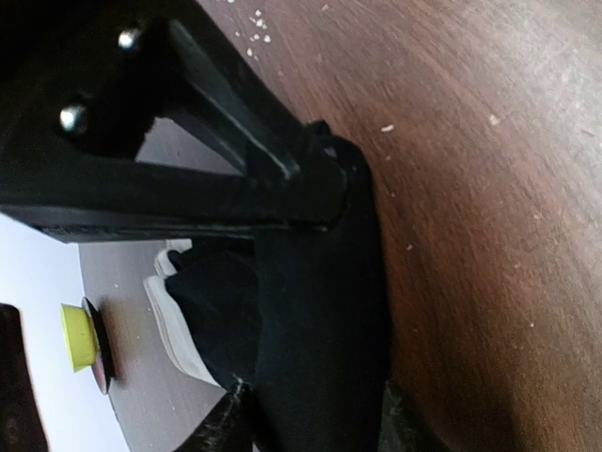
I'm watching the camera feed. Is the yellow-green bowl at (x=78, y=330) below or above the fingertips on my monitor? above
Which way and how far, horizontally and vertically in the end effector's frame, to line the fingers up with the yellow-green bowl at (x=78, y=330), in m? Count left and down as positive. [0.343, 0.192]
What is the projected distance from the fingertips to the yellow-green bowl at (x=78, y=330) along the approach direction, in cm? 21.2
